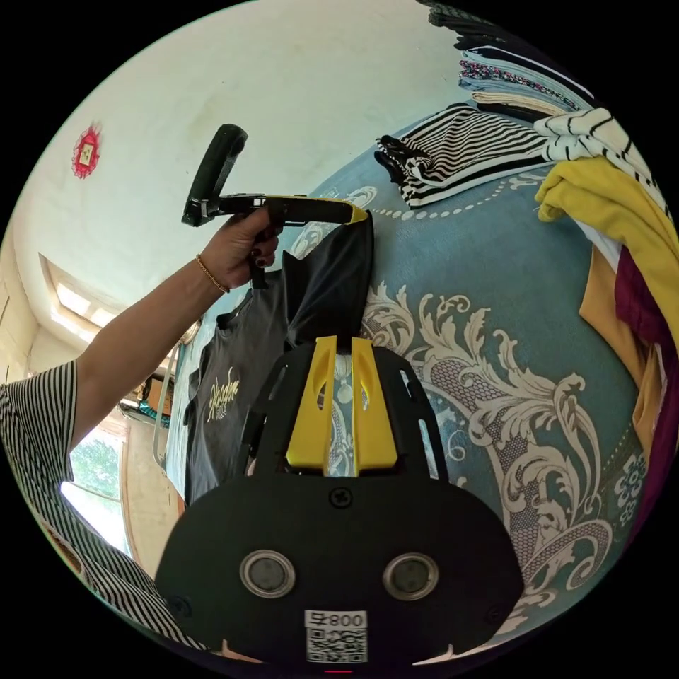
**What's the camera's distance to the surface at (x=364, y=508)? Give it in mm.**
Approximately 42 millimetres.

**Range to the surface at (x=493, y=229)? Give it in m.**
Somewhere near 0.158 metres.

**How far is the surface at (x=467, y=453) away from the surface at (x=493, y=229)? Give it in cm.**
Approximately 22.4 centimetres.

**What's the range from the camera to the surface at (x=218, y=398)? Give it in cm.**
The surface at (x=218, y=398) sits about 46.7 centimetres away.

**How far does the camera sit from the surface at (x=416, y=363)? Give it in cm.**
I'd say 17.1 centimetres.

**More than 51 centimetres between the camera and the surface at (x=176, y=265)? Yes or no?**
yes

